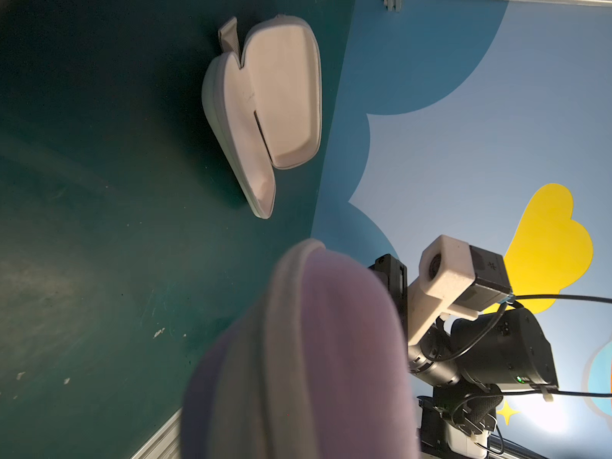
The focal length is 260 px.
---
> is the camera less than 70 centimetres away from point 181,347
Yep.
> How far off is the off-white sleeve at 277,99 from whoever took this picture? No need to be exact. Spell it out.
Thirty centimetres.
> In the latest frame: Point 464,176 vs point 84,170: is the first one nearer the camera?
Nope.
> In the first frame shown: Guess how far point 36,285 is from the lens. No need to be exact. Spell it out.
Sixteen centimetres.
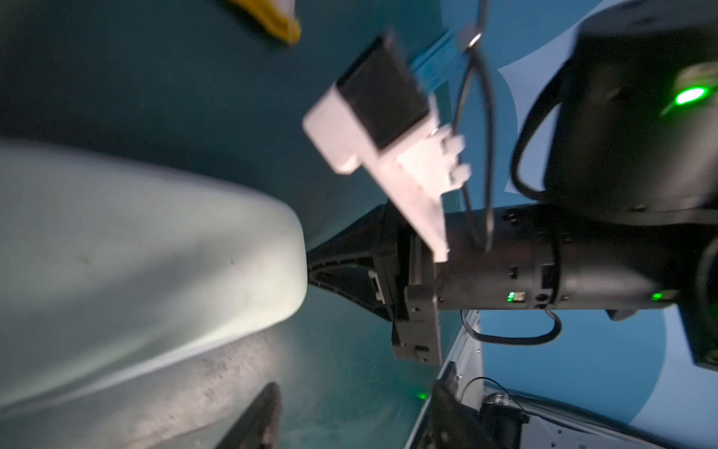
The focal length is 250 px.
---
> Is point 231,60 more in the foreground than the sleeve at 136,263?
Nope.
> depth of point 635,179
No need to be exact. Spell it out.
Nine centimetres.
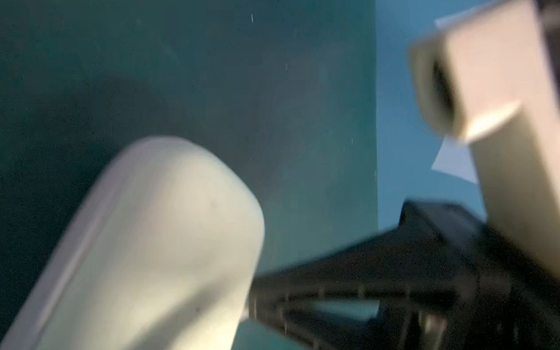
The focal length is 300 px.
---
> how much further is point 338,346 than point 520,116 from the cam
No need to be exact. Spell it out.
Four centimetres.
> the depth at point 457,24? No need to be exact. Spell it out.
Eight centimetres.
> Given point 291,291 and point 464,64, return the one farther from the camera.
Point 291,291.
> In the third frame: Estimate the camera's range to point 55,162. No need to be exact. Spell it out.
Nine centimetres.
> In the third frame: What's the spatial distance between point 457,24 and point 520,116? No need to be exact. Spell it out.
Three centimetres.
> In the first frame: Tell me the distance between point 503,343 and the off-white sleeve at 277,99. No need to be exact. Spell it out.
Thirty-four centimetres.
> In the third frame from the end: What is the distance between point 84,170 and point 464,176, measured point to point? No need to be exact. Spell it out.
Sixty-seven centimetres.
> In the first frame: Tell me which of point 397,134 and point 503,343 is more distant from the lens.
Point 397,134.
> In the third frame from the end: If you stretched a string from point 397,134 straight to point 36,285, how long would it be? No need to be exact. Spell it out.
Sixty-five centimetres.
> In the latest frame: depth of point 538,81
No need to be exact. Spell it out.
Eight centimetres.
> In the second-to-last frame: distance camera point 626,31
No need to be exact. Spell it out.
Eight centimetres.
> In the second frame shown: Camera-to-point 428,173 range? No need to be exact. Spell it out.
Twelve centimetres.
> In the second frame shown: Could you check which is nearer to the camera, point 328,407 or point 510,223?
Point 510,223.
